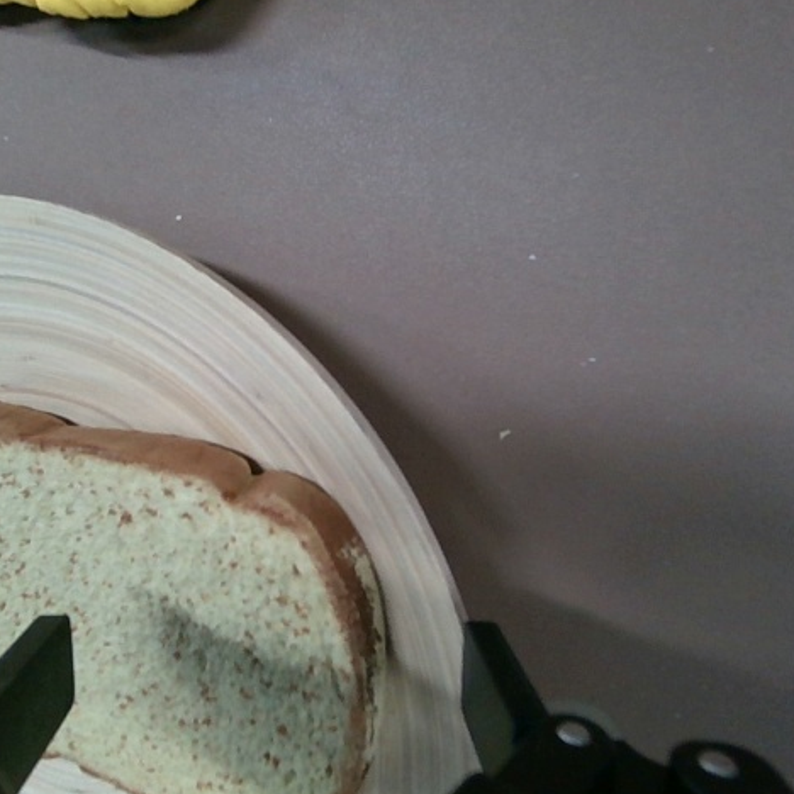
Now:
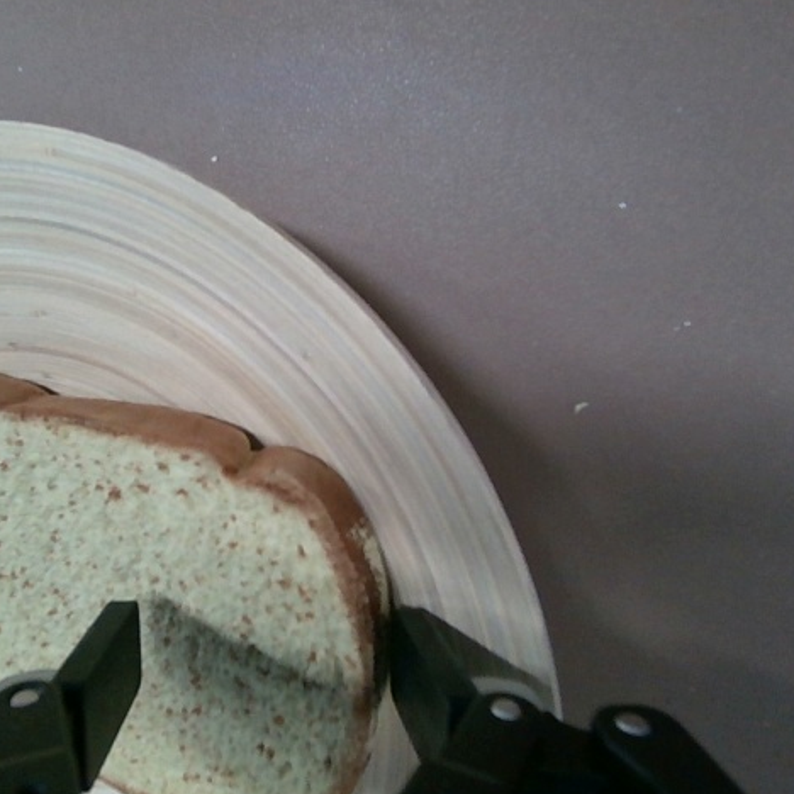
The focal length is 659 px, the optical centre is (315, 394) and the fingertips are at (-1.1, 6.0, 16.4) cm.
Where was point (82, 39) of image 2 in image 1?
[60, 113]
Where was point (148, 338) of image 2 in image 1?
[124, 380]
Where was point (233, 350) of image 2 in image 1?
[197, 390]
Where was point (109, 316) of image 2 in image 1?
[89, 360]
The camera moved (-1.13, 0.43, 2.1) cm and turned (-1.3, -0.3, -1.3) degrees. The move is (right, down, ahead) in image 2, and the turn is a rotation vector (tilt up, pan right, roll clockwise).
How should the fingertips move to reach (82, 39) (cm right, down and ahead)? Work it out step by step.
Same point in image 1: (60, 113)
Lens distortion: small
Corrected for the turn = (60, 113) rotated by (1.3, 0.3, 1.3) degrees = (68, 90)
Disparity in y = 90 - 39 = 51 px
Pixels from centre = 90 - 394 = -304 px
Depth = (focal length * move down - pixels from centre * move ahead) / disparity = (659 * 0.43 - (-304) * 2.1) / 51 = (283.37 - (-638.4)) / 51 = 921.77 / 51 = 18.1 cm
Right of the camera ~ -6.5 cm
Down from the camera ~ -9.9 cm
From the fingertips = (right, down, depth) - fingertips = (-6.5, -9.9, 18.1) - (-1.1, 6.0, 16.4) = (-5.4, -15.9, 1.7) cm
Between the fingers? no
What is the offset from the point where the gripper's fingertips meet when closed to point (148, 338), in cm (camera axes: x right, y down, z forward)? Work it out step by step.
Same point in image 1: (124, 380)
Lens distortion: small
Corrected for the turn = (124, 380) rotated by (1.3, 0.3, 1.3) degrees = (128, 361)
Disparity in y = 361 - 338 = 23 px
Pixels from centre = 361 - 394 = -33 px
Depth = (focal length * move down - pixels from centre * move ahead) / disparity = (659 * 0.43 - (-33) * 2.1) / 23 = (283.37 - (-69.3)) / 23 = 352.67 / 23 = 15.3 cm
Right of the camera = (x - centre x) * depth / focal length = (148 - 315) * 15.3 / 659 = -3.9 cm
Down from the camera = (y - centre y) * depth / focal length = (338 - 394) * 15.3 / 659 = -1.3 cm
From the fingertips = (right, down, depth) - fingertips = (-3.9, -1.3, 15.3) - (-1.1, 6.0, 16.4) = (-2.8, -7.3, -1.1) cm
Between the fingers? no
